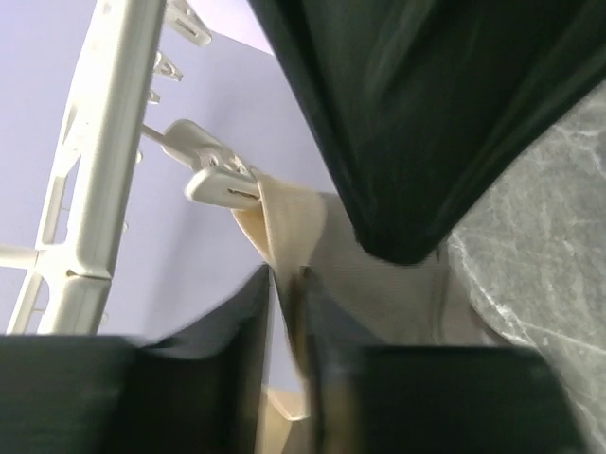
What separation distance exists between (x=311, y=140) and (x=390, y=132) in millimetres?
636

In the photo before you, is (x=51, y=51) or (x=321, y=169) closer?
(x=51, y=51)

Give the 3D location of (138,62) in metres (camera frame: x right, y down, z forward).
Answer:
(-0.049, -0.051, 0.111)

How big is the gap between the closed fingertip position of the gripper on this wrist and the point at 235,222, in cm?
44.7

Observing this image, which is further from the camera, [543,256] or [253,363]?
[543,256]

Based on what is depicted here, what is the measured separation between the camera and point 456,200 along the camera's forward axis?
0.064 meters

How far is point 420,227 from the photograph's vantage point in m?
0.068

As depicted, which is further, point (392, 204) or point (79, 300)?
point (79, 300)

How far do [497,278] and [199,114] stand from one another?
48.4 cm

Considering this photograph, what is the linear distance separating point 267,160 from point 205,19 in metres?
0.238

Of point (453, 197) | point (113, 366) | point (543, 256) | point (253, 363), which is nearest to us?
point (113, 366)

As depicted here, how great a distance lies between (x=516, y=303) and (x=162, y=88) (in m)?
0.563

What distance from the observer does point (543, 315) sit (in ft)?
1.327

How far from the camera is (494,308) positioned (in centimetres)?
45.3

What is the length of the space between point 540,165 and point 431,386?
488 mm

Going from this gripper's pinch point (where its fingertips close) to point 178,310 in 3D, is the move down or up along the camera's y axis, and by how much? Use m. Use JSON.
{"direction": "down", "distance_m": 0.098}

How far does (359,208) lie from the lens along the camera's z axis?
7.0 centimetres

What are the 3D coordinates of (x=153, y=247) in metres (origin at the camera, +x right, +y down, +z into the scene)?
(-0.207, 0.025, 0.519)

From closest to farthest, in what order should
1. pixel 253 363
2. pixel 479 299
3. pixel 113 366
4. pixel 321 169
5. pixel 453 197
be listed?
pixel 113 366 → pixel 453 197 → pixel 253 363 → pixel 479 299 → pixel 321 169

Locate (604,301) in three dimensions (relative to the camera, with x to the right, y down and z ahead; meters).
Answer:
(0.297, 0.071, 0.360)

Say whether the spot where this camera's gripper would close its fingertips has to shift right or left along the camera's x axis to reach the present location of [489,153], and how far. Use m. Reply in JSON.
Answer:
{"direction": "right", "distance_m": 0.036}

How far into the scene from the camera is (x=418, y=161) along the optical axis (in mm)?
63

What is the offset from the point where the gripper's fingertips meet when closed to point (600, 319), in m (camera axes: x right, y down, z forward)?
(0.300, 0.071, 0.211)

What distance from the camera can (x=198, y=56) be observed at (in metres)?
0.587

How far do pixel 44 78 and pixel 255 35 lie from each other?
1.046ft

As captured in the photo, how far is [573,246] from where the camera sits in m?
0.389

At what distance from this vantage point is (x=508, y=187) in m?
0.458
